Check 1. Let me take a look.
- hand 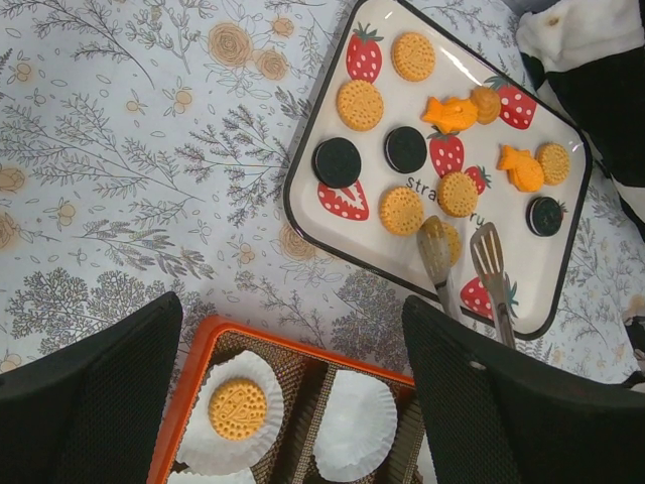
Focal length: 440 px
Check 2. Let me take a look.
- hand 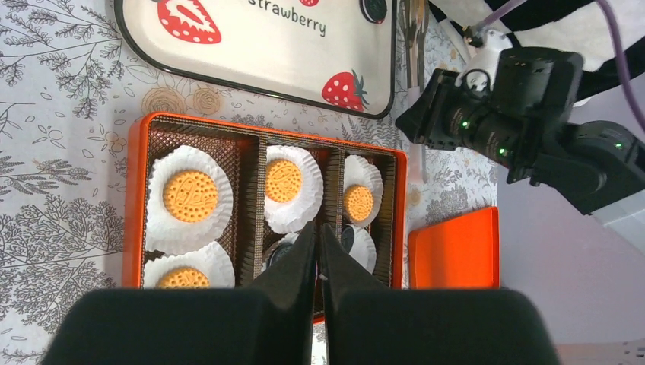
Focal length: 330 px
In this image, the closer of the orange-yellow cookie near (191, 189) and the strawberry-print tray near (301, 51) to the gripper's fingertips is the orange-yellow cookie.
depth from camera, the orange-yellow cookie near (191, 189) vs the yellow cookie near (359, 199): closer
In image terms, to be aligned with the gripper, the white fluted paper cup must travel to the right.
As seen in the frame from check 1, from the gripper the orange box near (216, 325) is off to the left.
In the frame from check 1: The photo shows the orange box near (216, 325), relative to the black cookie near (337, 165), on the left.
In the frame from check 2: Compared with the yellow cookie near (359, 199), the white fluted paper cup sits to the left in the photo.
